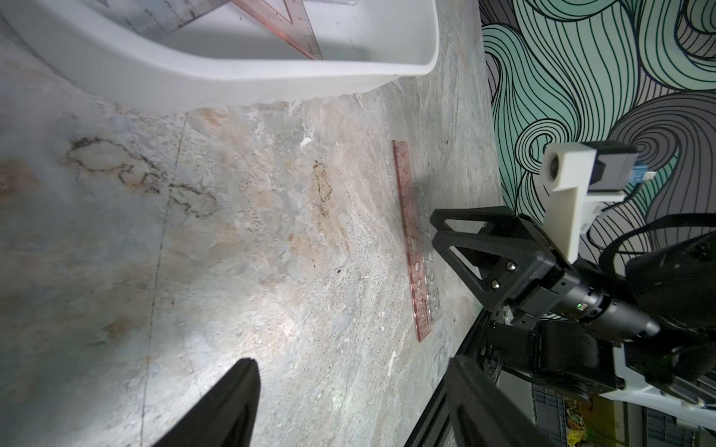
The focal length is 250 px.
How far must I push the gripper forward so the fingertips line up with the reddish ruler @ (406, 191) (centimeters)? ~20.5 centimeters
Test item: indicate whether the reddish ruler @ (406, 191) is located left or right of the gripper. Right
